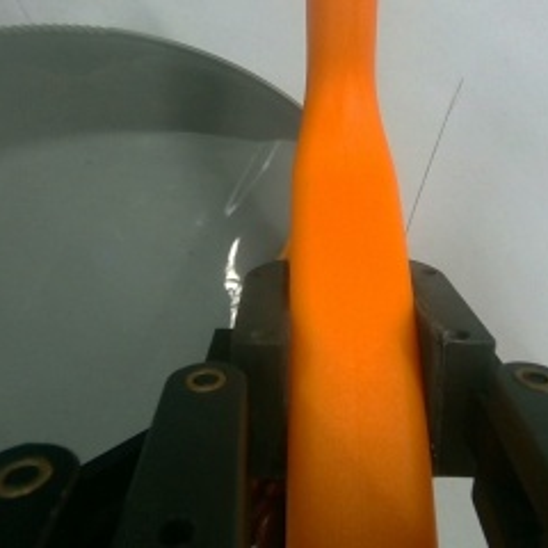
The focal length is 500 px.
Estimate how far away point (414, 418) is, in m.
0.078
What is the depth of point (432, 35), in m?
0.220
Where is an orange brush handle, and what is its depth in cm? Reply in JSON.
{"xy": [359, 460], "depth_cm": 7.4}
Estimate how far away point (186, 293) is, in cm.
16.1
